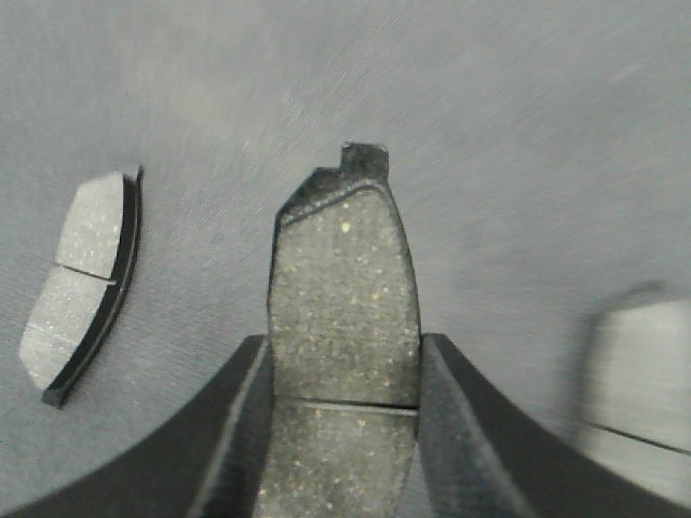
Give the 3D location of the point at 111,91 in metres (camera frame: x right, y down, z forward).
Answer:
(-0.121, -0.079, 0.281)

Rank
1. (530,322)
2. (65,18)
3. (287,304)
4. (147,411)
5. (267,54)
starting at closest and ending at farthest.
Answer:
(287,304)
(530,322)
(147,411)
(267,54)
(65,18)

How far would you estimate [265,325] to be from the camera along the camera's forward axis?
0.231 meters

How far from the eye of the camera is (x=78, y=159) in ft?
0.905

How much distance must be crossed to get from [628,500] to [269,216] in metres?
0.199

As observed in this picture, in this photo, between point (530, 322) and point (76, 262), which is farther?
point (76, 262)

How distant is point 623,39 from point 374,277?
17.7 centimetres

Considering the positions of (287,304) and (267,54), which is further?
(267,54)

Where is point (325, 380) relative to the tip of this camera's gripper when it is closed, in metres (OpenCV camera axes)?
(-0.004, 0.002, 0.002)

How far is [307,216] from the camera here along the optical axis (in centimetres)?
12.2

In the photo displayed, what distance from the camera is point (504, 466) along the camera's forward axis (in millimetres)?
70

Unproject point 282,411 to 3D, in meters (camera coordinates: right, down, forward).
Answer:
(-0.014, 0.039, 0.122)

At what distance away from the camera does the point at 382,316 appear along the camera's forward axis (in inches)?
4.80

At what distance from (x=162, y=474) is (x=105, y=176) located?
232mm

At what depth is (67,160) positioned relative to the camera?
0.911 feet

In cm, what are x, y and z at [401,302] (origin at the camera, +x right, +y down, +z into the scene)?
(1.3, 1.4, 12.2)

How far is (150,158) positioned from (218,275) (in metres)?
0.072

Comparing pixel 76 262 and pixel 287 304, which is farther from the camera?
pixel 76 262

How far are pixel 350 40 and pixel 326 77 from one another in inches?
0.84

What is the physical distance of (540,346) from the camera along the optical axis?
20.5 cm

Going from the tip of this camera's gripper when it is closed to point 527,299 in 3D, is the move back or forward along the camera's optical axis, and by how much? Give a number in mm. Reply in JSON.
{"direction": "forward", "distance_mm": 90}

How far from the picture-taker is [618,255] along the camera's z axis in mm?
206

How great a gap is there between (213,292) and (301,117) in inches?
3.60

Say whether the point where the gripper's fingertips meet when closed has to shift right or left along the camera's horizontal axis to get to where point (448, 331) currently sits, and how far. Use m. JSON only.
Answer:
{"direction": "right", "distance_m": 0.042}

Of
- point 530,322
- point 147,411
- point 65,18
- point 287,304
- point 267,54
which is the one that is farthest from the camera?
point 65,18

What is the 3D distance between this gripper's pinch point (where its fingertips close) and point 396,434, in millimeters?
19

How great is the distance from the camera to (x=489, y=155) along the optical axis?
22.7 centimetres
